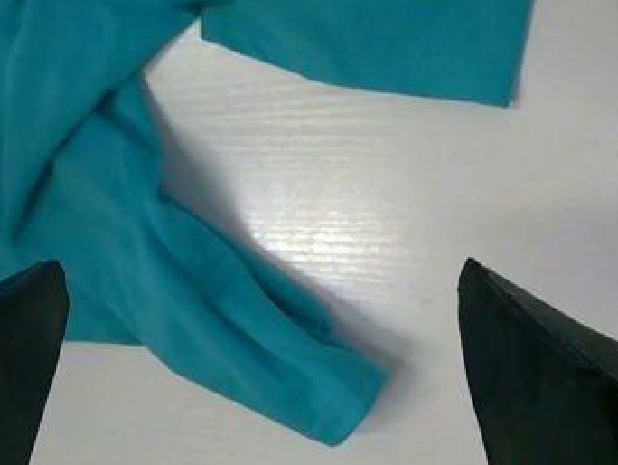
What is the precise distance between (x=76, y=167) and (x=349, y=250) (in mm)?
146

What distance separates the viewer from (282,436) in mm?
383

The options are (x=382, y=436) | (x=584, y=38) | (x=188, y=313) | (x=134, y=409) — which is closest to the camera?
(x=584, y=38)

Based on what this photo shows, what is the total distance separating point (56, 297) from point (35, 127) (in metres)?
0.25

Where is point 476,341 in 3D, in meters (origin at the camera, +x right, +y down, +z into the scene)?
(0.032, 0.020, 0.137)

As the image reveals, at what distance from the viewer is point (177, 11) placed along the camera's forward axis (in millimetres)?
336

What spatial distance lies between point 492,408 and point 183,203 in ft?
0.86

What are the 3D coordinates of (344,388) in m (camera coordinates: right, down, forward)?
(0.016, 0.071, 0.333)

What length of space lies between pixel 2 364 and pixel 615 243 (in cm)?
26.4

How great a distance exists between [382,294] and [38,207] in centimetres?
19.2

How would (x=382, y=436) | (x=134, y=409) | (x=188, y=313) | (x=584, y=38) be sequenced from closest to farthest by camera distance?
(x=584, y=38), (x=188, y=313), (x=382, y=436), (x=134, y=409)

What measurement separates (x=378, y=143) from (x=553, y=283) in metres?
0.10

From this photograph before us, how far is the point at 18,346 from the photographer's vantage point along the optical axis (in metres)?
0.12

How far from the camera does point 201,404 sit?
39.5 centimetres

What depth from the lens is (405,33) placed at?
309mm

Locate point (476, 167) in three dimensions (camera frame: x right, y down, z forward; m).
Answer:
(0.074, -0.029, 0.317)

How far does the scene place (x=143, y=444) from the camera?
0.41 m

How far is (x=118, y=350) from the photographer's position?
1.325 feet

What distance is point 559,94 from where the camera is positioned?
0.30 metres

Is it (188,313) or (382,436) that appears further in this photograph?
(382,436)

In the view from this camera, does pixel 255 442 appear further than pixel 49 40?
Yes

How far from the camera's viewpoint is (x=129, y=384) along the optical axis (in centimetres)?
40.7
